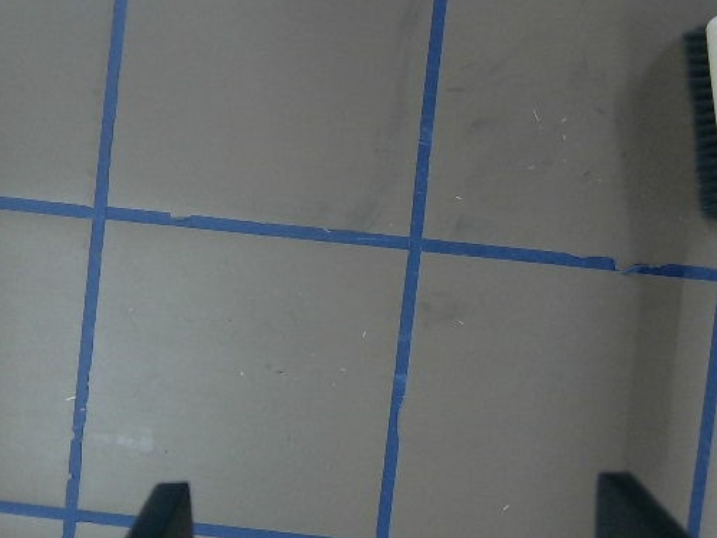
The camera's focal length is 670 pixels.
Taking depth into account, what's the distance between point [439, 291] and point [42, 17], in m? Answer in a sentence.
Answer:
The distance from point [439, 291] to point [42, 17] is 0.368 m.
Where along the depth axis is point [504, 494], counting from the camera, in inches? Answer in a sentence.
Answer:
Along the camera's viewing axis, point [504, 494] is 20.4 in out.
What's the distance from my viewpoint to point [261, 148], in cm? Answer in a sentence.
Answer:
Point [261, 148] is at a depth of 50.2 cm.
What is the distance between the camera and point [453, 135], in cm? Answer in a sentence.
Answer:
From the lens, point [453, 135] is about 50.3 cm away.
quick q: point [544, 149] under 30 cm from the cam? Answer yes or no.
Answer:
no
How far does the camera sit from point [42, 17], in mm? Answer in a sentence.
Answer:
Point [42, 17] appears at a camera distance of 495 mm.
